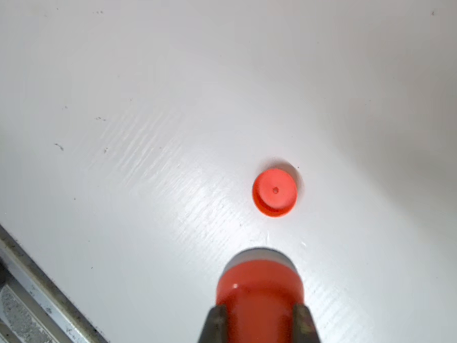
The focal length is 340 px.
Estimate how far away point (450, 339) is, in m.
0.197
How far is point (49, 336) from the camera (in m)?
0.239
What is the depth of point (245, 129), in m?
0.213
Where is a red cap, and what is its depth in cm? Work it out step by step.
Location: (276, 190)
Opposite edges: (252, 192), (296, 192)
Span in the image = 296 - 252 = 44 px
Physical span ~ 2.7 cm
Distance from the camera = focal length * physical span / span in the image = 340 * 2.7 / 44 = 20.9 cm
